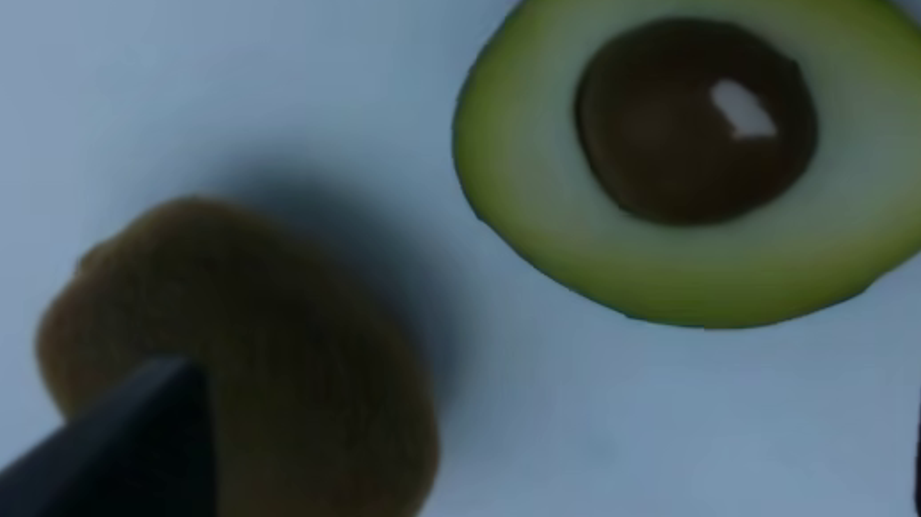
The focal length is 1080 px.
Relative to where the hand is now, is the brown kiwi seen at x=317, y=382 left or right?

left

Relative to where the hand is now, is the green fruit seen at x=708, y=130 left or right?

right

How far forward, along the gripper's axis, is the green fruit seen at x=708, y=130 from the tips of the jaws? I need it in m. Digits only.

0.077

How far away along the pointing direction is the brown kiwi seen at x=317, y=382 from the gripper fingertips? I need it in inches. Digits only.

2.9

